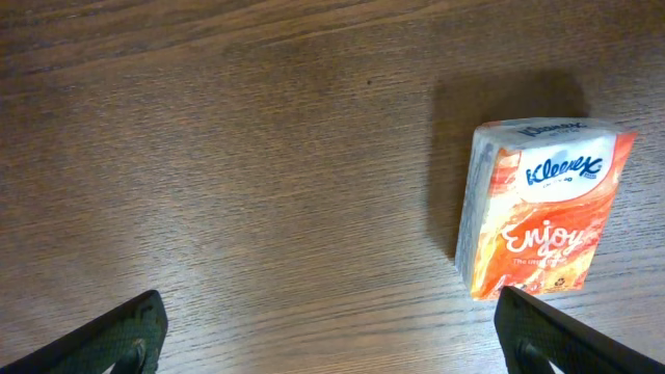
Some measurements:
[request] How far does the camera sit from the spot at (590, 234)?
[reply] 13.3 centimeters or so.
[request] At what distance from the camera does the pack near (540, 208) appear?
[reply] It's about 12.6 centimeters away.
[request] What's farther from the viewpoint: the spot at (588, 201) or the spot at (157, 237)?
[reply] The spot at (157, 237), I'd say.
